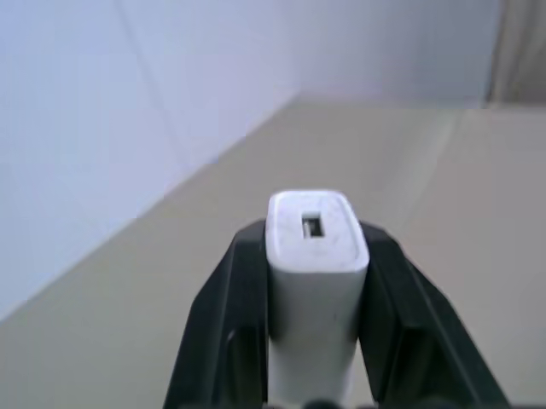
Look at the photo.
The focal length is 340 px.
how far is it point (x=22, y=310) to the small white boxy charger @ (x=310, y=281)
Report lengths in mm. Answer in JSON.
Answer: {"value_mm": 546}
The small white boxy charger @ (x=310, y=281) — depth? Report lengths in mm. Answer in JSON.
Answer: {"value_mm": 69}
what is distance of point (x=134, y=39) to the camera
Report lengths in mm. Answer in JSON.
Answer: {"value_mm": 506}
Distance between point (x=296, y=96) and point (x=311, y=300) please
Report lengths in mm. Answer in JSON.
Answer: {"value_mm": 851}
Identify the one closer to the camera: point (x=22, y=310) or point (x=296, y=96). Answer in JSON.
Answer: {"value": "point (x=22, y=310)"}
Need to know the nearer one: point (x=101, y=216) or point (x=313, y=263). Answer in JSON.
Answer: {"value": "point (x=313, y=263)"}
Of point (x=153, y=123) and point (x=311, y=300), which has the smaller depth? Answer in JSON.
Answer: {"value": "point (x=311, y=300)"}
